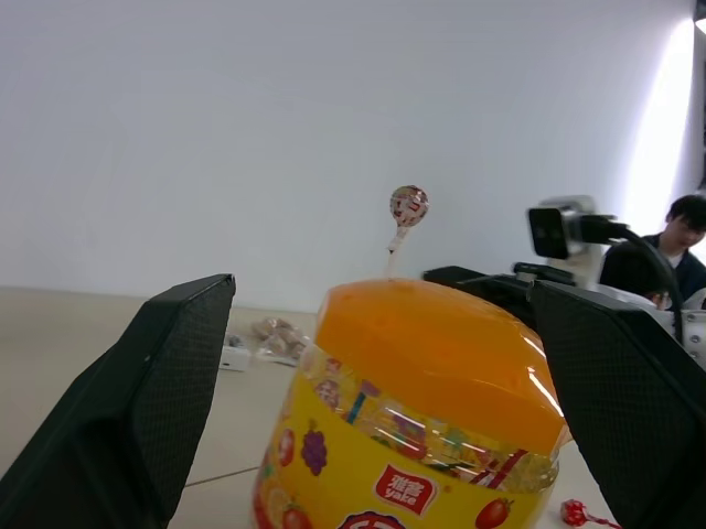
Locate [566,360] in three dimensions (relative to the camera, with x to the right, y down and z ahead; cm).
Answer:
(4.2, 1.9, 8.5)

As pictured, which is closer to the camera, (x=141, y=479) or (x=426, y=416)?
(x=141, y=479)

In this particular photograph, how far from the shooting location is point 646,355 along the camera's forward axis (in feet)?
0.214

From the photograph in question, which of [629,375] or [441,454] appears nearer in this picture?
[629,375]

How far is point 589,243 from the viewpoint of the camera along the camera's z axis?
0.962ft

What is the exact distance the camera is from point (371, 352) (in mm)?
180

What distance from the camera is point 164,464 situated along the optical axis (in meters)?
0.067

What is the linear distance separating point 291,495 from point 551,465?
0.110 meters

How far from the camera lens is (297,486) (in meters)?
0.190

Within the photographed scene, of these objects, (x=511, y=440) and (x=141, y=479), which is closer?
(x=141, y=479)

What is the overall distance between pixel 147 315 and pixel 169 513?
32 mm

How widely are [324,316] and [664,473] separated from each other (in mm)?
156

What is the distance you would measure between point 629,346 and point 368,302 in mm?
135

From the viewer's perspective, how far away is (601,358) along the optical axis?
0.242ft

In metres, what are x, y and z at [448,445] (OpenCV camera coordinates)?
(0.036, 0.069, 0.165)

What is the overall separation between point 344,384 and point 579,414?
0.382 feet

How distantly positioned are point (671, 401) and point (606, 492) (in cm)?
2.4

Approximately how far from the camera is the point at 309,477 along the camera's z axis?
0.614 feet

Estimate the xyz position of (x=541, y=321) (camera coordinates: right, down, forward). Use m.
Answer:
(0.043, 0.013, 0.099)

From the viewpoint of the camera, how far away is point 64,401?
5.9 centimetres

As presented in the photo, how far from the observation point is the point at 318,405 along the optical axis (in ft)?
0.626
